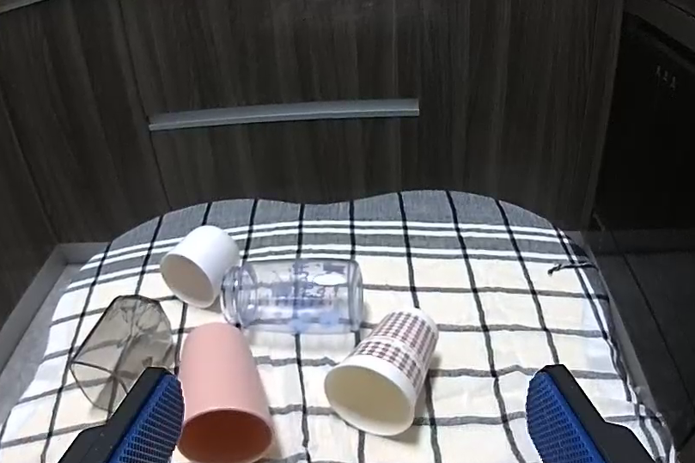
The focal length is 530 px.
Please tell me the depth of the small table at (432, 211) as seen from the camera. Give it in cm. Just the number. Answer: 63.9
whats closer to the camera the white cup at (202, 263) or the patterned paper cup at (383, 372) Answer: patterned paper cup
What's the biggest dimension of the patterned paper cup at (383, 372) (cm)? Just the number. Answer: 10.5
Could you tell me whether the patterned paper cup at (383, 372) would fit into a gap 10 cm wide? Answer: Yes.
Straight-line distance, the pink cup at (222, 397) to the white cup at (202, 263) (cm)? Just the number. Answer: 17.6
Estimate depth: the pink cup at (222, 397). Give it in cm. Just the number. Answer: 35.2
